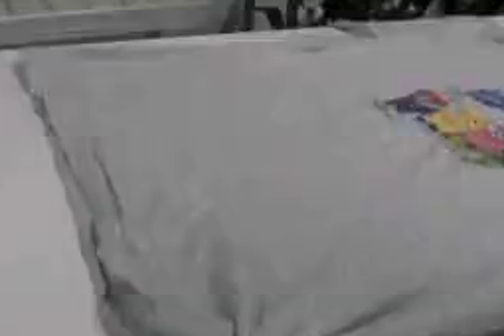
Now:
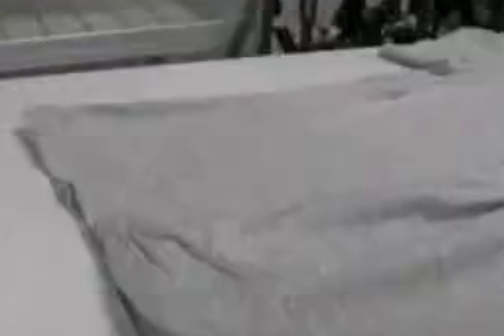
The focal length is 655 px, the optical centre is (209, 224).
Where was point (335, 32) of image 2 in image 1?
[320, 12]
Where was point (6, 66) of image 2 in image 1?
[12, 39]
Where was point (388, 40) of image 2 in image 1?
[372, 21]
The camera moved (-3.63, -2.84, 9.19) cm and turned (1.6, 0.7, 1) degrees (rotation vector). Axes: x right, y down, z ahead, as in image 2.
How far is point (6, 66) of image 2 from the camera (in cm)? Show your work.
Same point in image 1: (12, 39)
Lens distortion: small
Without the rotation = (12, 39) rotated by (-1.6, -0.7, -1) degrees = (2, 61)
Parallax in y = 61 − 66 = -5 px, too small to triangulate
Depth by eye ≈ 86.4 cm
